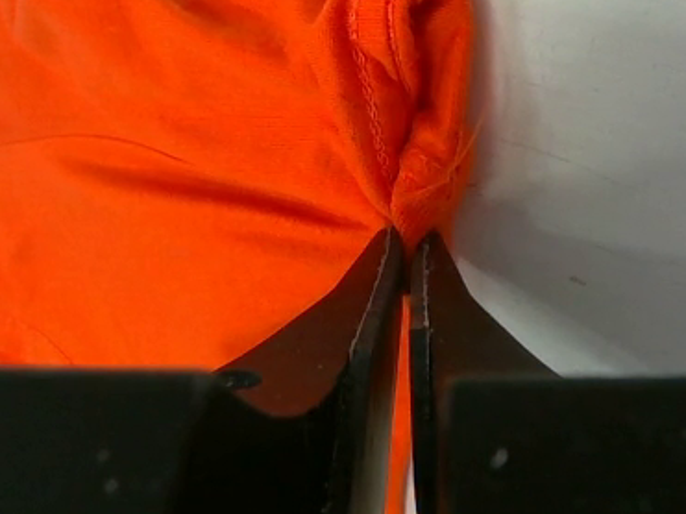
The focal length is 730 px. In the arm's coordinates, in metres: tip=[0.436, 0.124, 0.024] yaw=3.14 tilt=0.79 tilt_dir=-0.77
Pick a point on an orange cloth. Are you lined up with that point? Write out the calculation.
Orange cloth: pixel (113, 167)
Spot straight below the gripper: (431, 235)
Gap right in the picture ≈ -0.114 m
Gap up in the picture ≈ -0.008 m, ignoring height (the point only appears above the landing spot because of the viewpoint)
Picture right, in the arm's axes = (cos(yaw), sin(yaw)) = (cos(3.14), sin(3.14)) = (-1.000, 0.002)
Picture up, in the arm's axes = (-sin(yaw), cos(yaw)) = (-0.002, -1.000)
Move = gap right × picture right + gap up × picture up = -0.114 × (-1.000, 0.002) + (-0.008) × (-0.002, -1.000) = (0.114, 0.008) m
New position = tip + move = (0.436, 0.124) + (0.114, 0.008) = (0.550, 0.132) m
Length of the move = √(0.114² + 0.008²) = 0.114 m
Lined up (within 0.02 m)? 0.114 ≥ 0.02, so no
